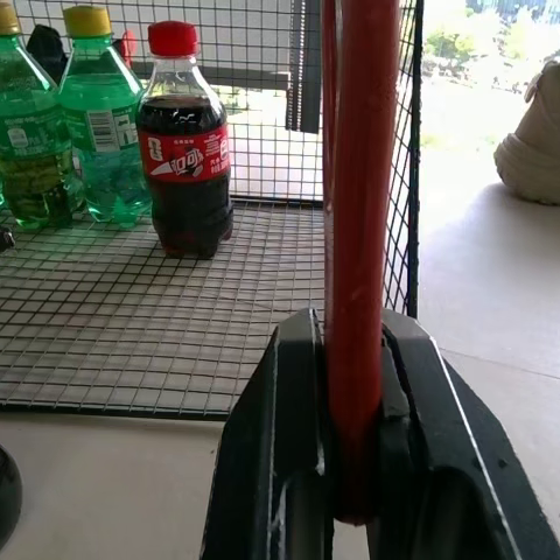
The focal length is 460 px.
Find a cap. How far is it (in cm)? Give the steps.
Position in the image: (170, 37)
Endpoints: (149, 39), (196, 39)
Span in the image = 196 - 149 = 47 px
True span ≈ 2.7 cm
Depth = focal length × true span / span in the image = 460 × 2.7 / 47 = 26.4 cm
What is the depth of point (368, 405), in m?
0.06
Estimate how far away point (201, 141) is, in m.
0.29
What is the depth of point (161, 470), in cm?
19.7
